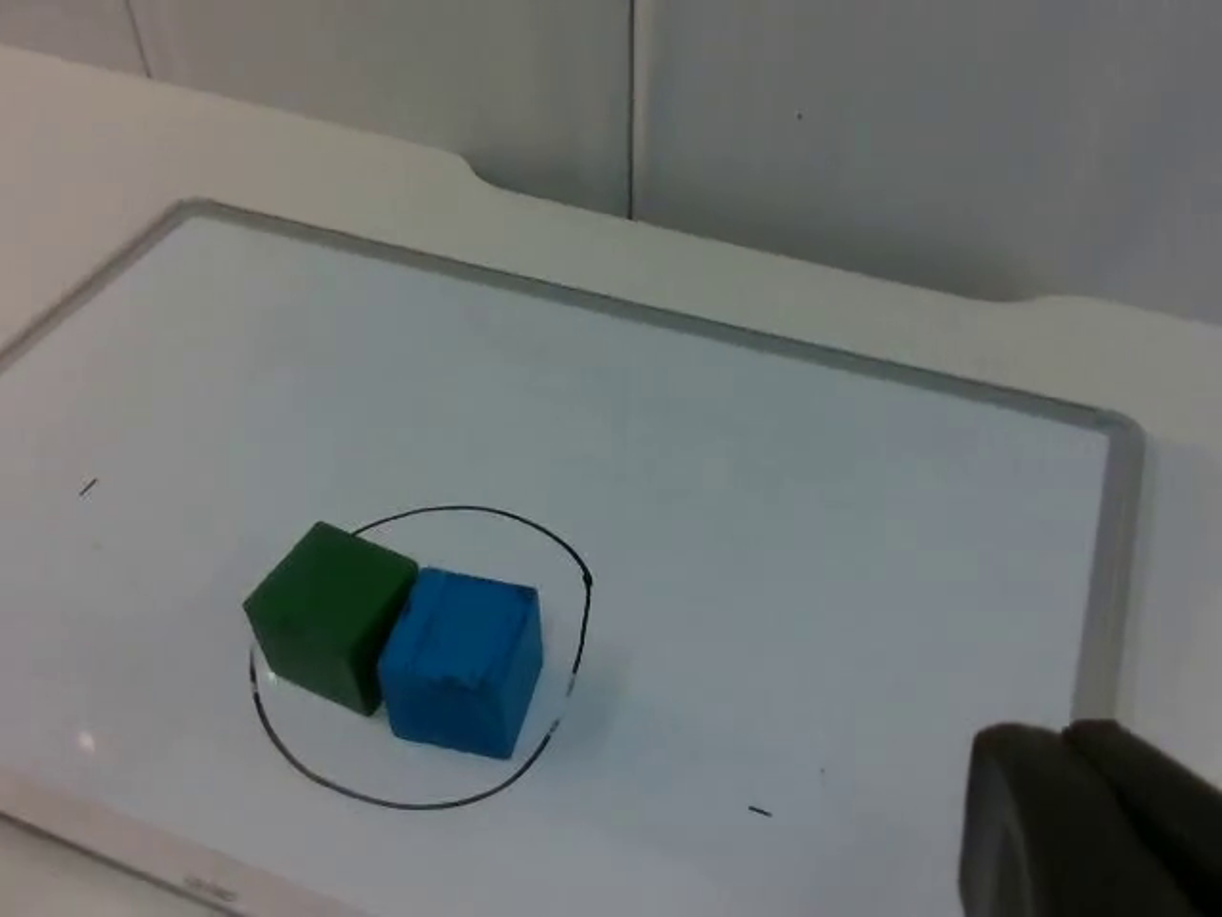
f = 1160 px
**A crop window starts centred on the image; to bring it closer to the drawn circle, should it slide left or right?**
Left.

**Suppose the image is mirrored top-to-bottom; is the green cube located at (325, 610) then positioned lower in it than the drawn circle?**
Yes.

**Is the drawn circle most distant from the left or right edge of the photo?**
Right.

**If the items were listed from top to bottom as they appear in the image, would the green cube located at (325, 610) come before the drawn circle?**
Yes.

